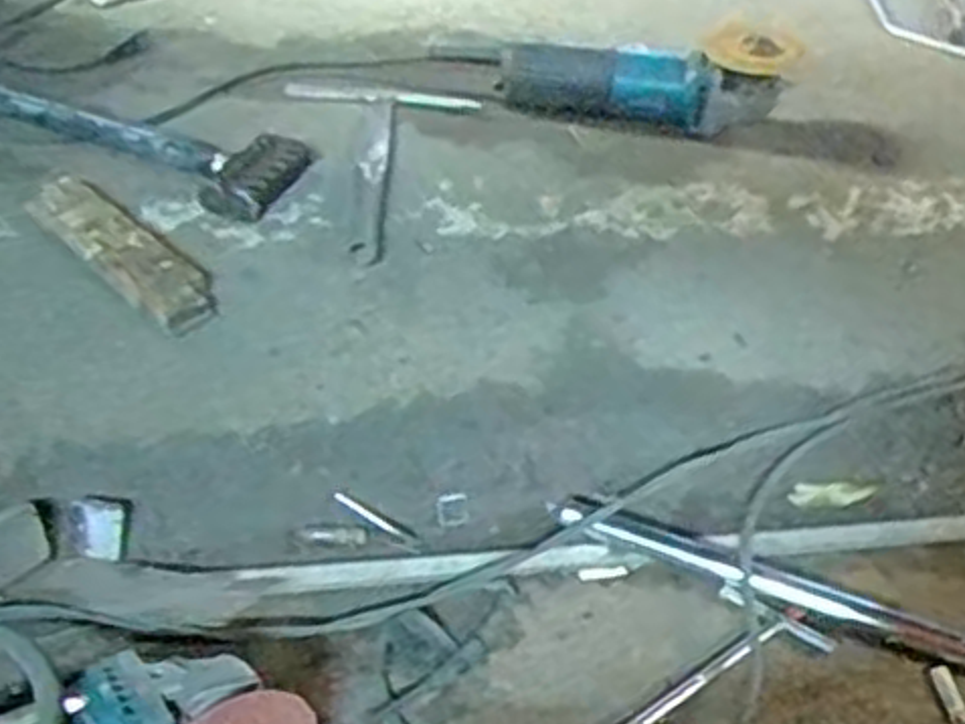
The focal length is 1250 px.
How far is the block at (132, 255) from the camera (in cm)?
89.7
